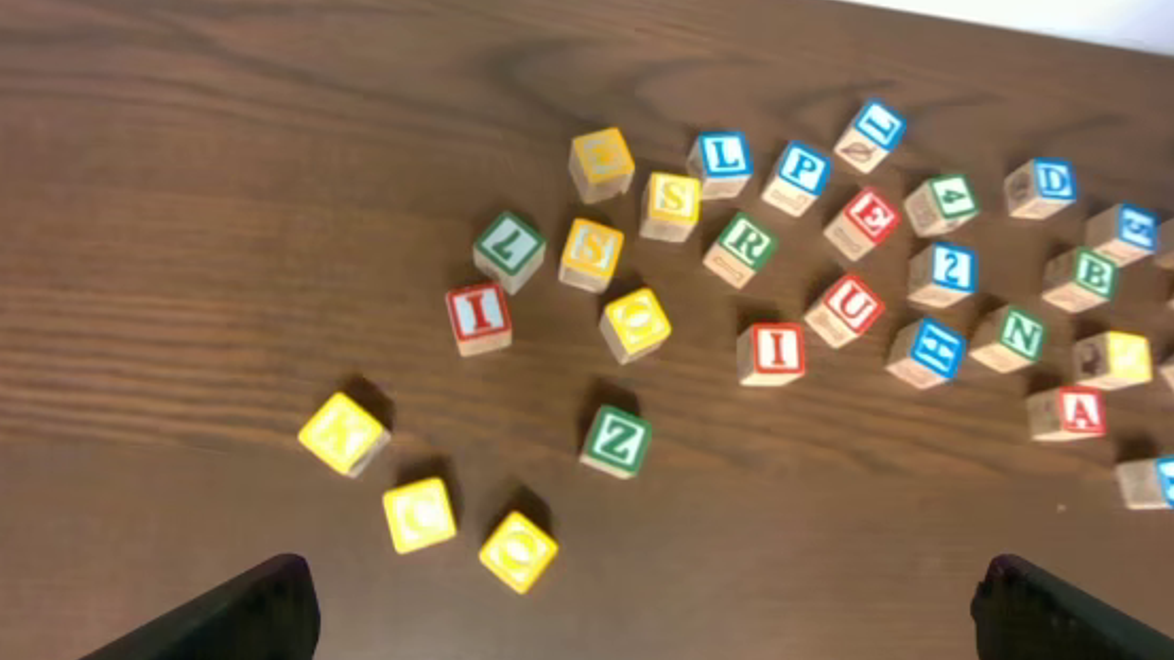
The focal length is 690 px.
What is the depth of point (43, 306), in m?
0.363
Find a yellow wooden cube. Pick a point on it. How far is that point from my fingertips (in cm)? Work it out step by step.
Where the fingertips would meet: at (633, 596), depth: about 9.5 cm
Yellow wooden cube: at (1111, 361), depth: about 44.3 cm
Forward = object depth - fingertip depth = 44.3 - 9.5 = 34.8 cm
Right of the fingertips: about 30.6 cm
Down from the fingertips: about -2.8 cm
Straight-line distance = sqrt(forward^2 + right^2 + down^2) = sqrt(34.8^2 + 30.6^2 + (-2.8)^2) = 46.4 cm
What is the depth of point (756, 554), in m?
0.400
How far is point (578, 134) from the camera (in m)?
0.447
